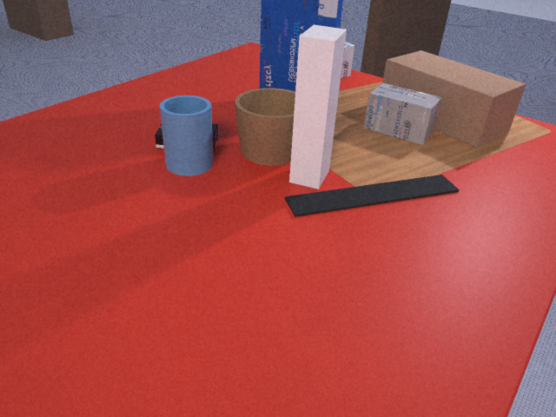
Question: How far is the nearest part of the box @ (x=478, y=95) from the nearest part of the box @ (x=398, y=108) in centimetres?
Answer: 0.9

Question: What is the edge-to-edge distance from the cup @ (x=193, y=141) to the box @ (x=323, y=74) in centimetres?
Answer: 8.8

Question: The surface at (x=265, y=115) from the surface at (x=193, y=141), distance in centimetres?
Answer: 11.8

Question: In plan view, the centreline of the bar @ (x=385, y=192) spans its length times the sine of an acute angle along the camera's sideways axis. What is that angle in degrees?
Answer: 70

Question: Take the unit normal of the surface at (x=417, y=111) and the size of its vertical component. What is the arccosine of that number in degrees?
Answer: 90

